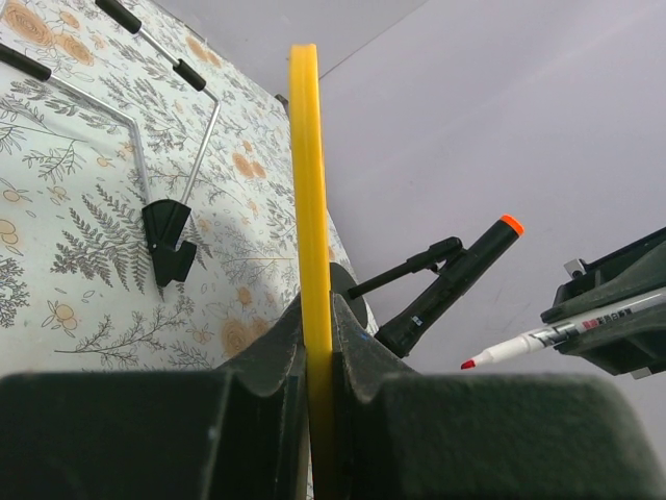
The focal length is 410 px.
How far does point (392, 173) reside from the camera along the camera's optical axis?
761 mm

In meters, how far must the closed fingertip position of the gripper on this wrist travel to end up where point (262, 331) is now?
0.27

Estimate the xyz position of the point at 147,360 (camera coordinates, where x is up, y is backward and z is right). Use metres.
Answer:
(-0.073, -0.277, -0.121)

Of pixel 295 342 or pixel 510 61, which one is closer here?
pixel 295 342

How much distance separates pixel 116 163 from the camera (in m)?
0.34

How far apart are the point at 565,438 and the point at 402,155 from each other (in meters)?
0.76

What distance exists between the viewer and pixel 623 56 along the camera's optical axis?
1.989 ft

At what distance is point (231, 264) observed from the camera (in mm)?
415

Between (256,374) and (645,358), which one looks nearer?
(256,374)

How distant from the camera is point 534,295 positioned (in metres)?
0.64

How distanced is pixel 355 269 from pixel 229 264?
396 mm

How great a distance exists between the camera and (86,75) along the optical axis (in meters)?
0.36

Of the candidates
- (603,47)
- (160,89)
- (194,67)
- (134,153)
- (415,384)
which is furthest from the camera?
(603,47)

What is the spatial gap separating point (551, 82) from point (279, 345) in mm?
732

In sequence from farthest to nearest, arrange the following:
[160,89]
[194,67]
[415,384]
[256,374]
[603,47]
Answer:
[603,47] > [194,67] > [160,89] > [256,374] > [415,384]

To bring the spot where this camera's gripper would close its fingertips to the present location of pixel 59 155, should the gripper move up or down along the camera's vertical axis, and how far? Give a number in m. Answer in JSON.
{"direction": "up", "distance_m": 0.089}

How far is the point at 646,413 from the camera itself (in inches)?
21.80

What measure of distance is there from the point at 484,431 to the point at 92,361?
0.27 metres

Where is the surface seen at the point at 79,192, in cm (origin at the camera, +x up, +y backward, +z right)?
(4.5, -29.4, -17.8)

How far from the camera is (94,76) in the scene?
0.37 metres

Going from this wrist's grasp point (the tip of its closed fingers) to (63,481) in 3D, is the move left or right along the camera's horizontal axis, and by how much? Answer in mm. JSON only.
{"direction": "left", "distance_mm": 17}

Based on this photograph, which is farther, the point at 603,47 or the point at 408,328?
the point at 603,47

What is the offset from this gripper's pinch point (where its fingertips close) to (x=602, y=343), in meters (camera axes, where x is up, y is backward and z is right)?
(-0.026, -0.048, 0.137)

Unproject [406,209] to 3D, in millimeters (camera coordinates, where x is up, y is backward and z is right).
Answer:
(80, -742, 148)

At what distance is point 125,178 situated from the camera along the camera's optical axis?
1.119ft

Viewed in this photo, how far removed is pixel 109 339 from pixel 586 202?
65.5cm

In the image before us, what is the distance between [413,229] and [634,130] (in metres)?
0.35
